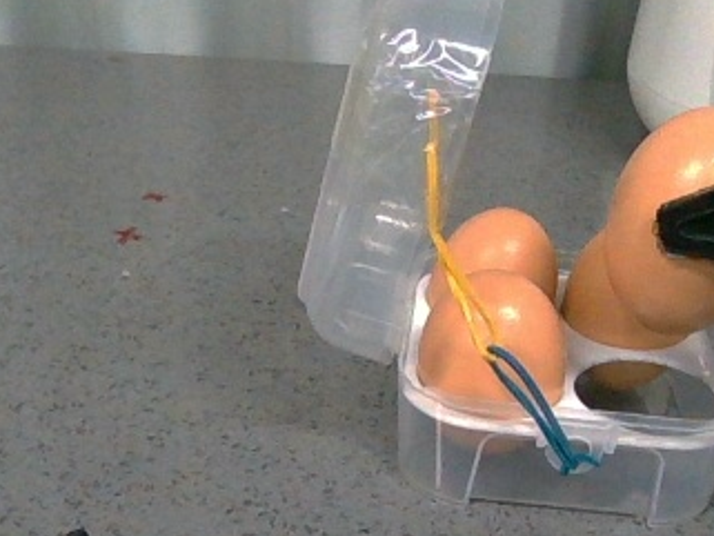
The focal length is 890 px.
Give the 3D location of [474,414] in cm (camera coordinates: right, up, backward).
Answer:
(3.2, -4.0, -23.6)

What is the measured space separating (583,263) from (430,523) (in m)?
0.10

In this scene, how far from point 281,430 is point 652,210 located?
13.2cm

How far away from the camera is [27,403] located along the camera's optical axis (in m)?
0.29

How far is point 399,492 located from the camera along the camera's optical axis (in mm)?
256

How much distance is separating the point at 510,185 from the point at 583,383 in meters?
0.25

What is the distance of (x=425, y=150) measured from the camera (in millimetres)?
220

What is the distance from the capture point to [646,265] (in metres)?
0.23

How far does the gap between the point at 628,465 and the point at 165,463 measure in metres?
0.14

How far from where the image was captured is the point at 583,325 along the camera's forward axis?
0.907ft

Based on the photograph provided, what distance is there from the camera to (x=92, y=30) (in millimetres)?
733

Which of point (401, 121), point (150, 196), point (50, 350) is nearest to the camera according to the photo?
point (401, 121)

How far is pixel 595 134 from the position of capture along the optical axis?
0.60 meters

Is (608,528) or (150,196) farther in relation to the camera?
(150,196)

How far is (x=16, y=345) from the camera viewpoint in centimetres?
32.5

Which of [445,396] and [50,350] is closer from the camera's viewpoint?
[445,396]

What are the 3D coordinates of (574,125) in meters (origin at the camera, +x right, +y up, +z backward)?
(0.147, 0.095, -0.611)

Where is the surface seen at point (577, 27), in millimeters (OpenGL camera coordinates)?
(171, 184, -710)

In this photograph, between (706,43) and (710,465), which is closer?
(710,465)

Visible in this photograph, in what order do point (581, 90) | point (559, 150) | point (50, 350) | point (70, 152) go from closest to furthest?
point (50, 350), point (70, 152), point (559, 150), point (581, 90)

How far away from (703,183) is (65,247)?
0.28m

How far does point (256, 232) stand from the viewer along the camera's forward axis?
423 millimetres

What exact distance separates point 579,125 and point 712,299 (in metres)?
0.40
